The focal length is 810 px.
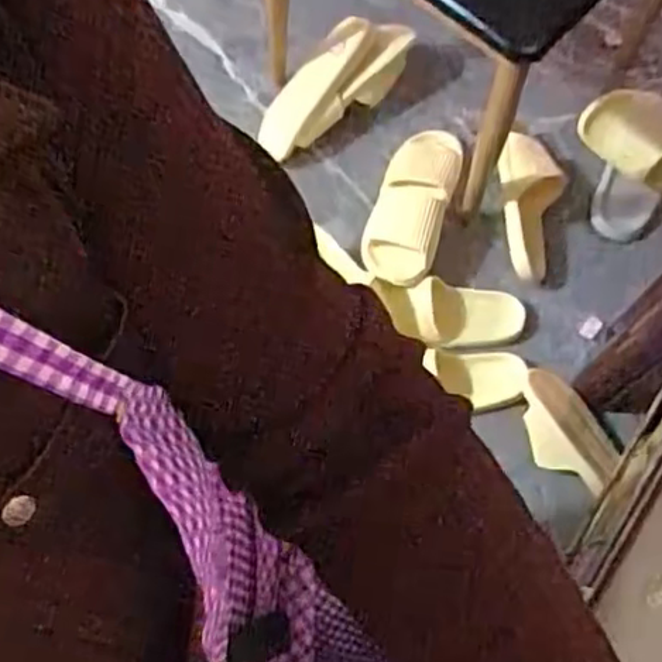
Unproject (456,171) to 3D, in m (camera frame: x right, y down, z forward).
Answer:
(0.192, -0.242, 1.262)

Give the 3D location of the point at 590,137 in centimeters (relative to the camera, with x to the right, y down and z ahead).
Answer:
(37.9, -28.0, 121.3)

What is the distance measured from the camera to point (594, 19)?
1384 millimetres

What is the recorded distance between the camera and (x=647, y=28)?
1352 millimetres

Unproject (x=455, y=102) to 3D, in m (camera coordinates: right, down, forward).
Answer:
(0.205, -0.375, 1.374)

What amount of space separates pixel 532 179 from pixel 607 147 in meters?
0.117

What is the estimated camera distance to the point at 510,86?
96.0cm

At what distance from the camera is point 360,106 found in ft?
4.342

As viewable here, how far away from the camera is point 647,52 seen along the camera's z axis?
53.43 inches

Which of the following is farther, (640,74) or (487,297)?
(640,74)

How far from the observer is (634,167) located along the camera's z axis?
48.42 inches

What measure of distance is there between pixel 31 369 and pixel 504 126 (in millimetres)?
917

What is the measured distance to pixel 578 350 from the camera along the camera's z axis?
1.210 meters

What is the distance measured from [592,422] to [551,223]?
0.326 meters

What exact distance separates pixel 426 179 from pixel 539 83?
31.3 cm

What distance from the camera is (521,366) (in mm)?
1135

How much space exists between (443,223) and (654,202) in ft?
1.029

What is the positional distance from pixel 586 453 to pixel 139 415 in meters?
0.973

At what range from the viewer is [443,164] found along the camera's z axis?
1270mm
